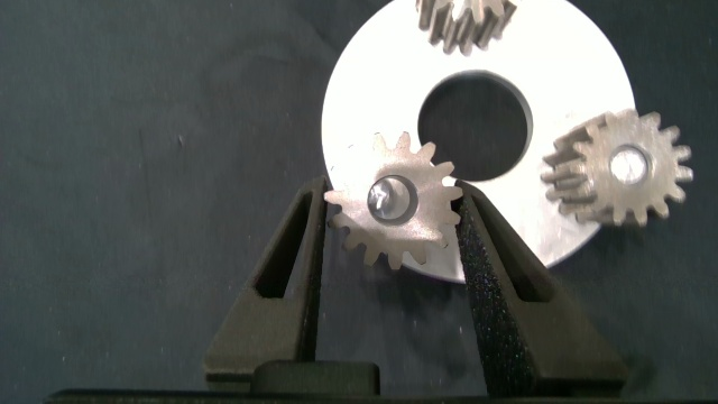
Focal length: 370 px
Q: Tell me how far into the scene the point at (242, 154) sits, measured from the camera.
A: About 18.0 centimeters
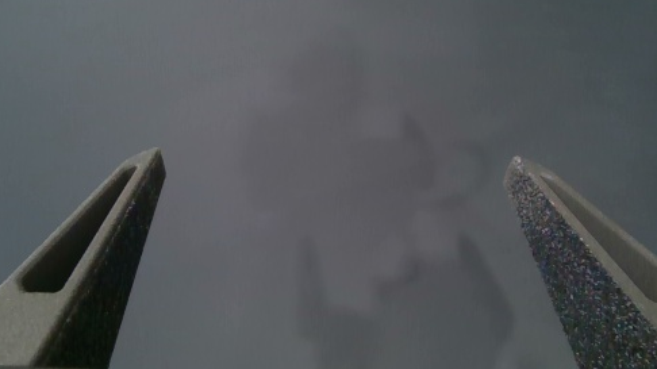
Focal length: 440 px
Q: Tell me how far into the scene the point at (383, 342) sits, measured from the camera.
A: About 29.2 centimeters
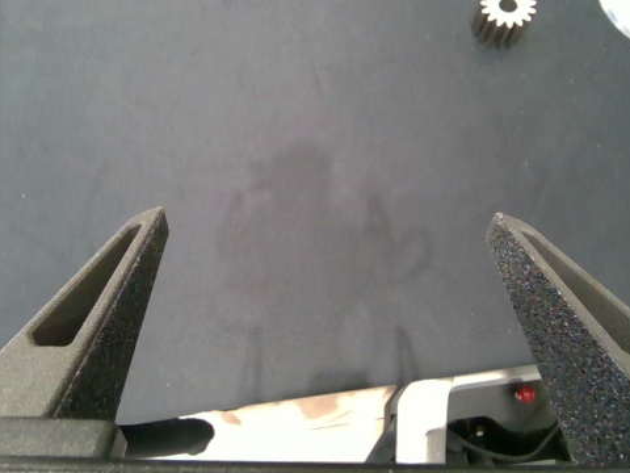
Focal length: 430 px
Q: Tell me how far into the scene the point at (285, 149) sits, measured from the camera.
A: About 34.9 centimeters
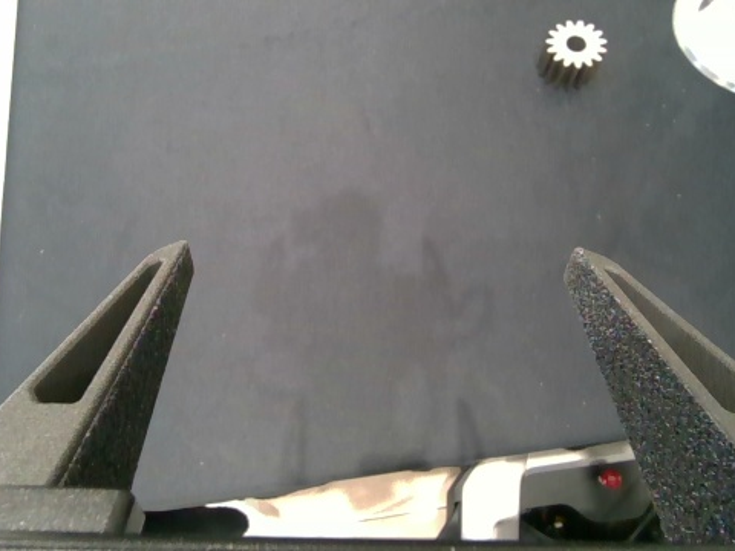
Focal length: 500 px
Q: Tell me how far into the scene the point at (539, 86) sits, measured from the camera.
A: About 39.2 centimeters
